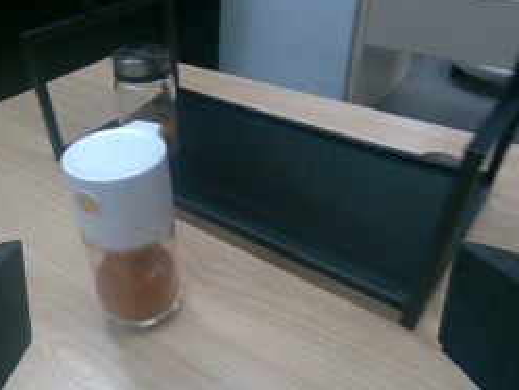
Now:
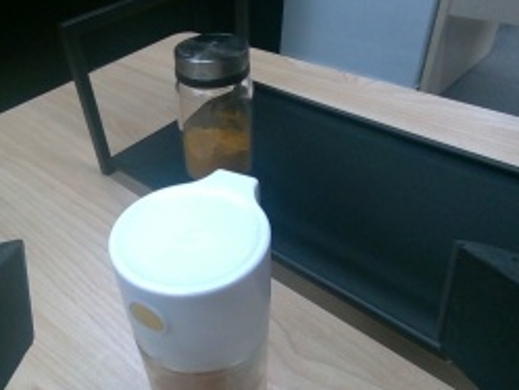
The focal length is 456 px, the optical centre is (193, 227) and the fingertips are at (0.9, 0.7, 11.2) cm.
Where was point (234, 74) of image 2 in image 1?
[158, 71]
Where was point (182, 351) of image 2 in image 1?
[112, 230]
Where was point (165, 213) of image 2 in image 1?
[98, 144]
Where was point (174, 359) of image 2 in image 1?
[107, 240]
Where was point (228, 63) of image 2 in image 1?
[153, 64]
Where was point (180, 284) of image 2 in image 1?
[108, 175]
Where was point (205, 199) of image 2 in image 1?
[125, 135]
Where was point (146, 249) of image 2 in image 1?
[86, 159]
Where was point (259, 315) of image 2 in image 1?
[168, 205]
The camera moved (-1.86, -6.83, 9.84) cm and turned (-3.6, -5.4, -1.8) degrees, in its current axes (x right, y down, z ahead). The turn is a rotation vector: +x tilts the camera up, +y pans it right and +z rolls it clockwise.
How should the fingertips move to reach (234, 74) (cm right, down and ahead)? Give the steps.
Same point in image 1: (158, 71)
Lens distortion: small
Without the rotation = (158, 71) rotated by (3.6, 5.4, 1.8) degrees = (206, 38)
Disparity in y = 38 - 74 = -36 px
Pixels from centre = 38 - 227 = -189 px
Depth = (focal length * move down - pixels from centre * move ahead) / disparity = (456 * (-6.83) - (-189) * 9.84) / (-36) = (-3114.48 - (-1859.76)) / (-36) = -1254.72 / (-36) = 34.9 cm
Right of the camera = (x - centre x) * depth / focal length = (234 - 193) * 34.9 / 456 = 3.1 cm
Down from the camera = (y - centre y) * depth / focal length = (74 - 227) * 34.9 / 456 = -11.7 cm
From the fingertips = (right, down, depth) - fingertips = (3.1, -11.7, 34.9) - (0.9, 0.7, 11.2) = (2.2, -12.4, 23.7) cm
Between the fingers? no
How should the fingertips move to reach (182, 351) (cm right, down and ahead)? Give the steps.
Same point in image 1: (112, 230)
Lens distortion: small
Without the rotation = (112, 230) rotated by (3.6, 5.4, 1.8) degrees = (156, 200)
Disparity in y = 200 - 351 = -151 px
Pixels from centre = 200 - 227 = -27 px
Depth = (focal length * move down - pixels from centre * move ahead) / disparity = (456 * (-6.83) - (-27) * 9.84) / (-151) = (-3114.48 - (-265.68)) / (-151) = -2848.8 / (-151) = 18.9 cm
Right of the camera = (x - centre x) * depth / focal length = (182 - 193) * 18.9 / 456 = -0.5 cm
Down from the camera = (y - centre y) * depth / focal length = (351 - 227) * 18.9 / 456 = 5.1 cm
From the fingertips = (right, down, depth) - fingertips = (-0.5, 5.1, 18.9) - (0.9, 0.7, 11.2) = (-1.4, 4.4, 7.7) cm
Between the fingers? no
